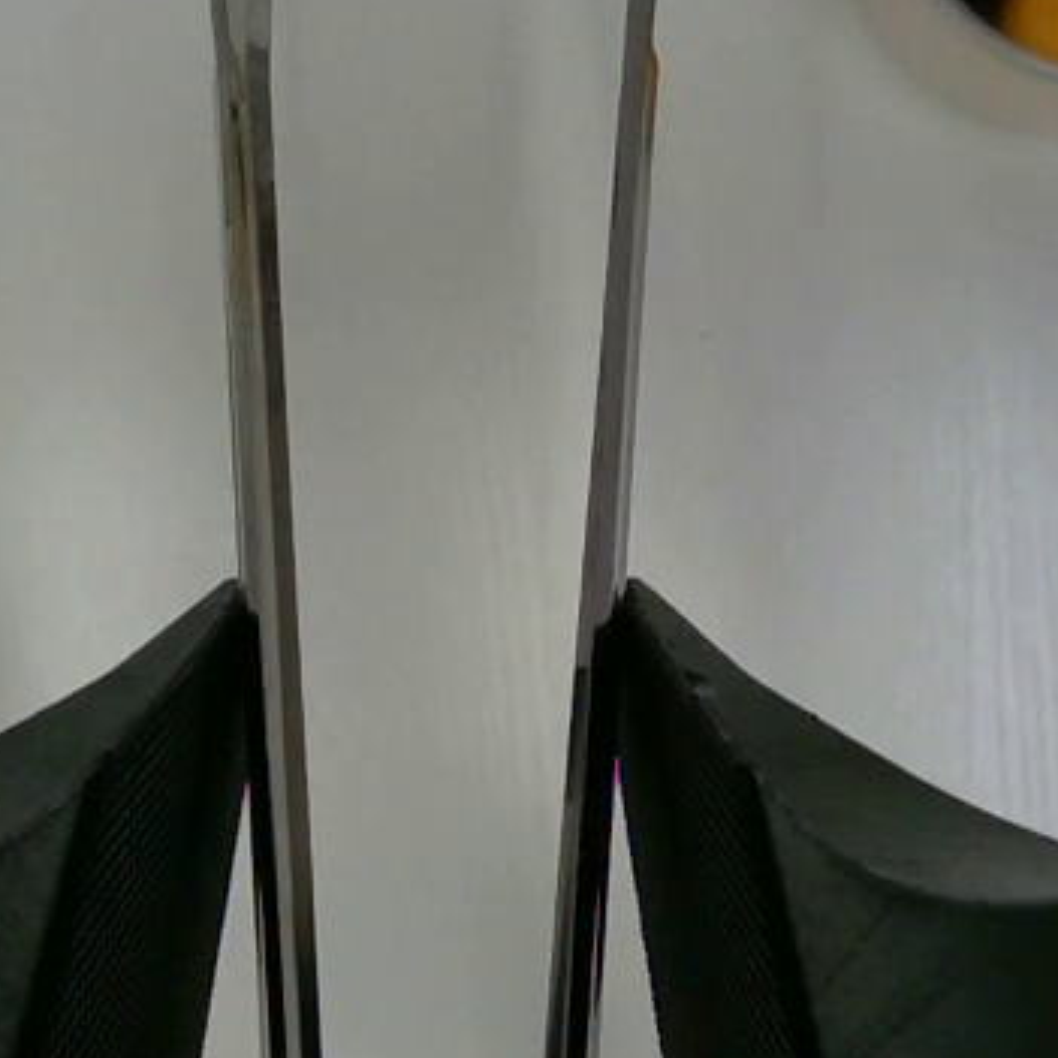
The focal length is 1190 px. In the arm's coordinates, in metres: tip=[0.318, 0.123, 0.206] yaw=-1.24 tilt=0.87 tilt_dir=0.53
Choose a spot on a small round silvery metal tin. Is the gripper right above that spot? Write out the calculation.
Small round silvery metal tin: pixel (1020, 46)
Going straight down, the gripper lands at: (588, 489)
Error right in the image: about 0.102 m
Error up in the image: about 0.106 m
Image right, in the arm's axes = (cos(yaw), sin(yaw)) = (cos(-1.24), sin(-1.24)) = (0.325, -0.946)
Image up, in the arm's axes = (-sin(yaw), cos(yaw)) = (0.946, 0.325)
Move = error right * image right + error up * image up = 0.102 * (0.325, -0.946) + 0.106 * (0.946, 0.325) = (0.133, -0.062) m
Target = tip + move = (0.318, 0.123) + (0.133, -0.062) = (0.451, 0.061) m
Distance to move = sqrt(0.133^2 + (-0.062)^2) = 0.147 m
Lined up (within 0.02 m)? 0.147 >= 0.02, so no
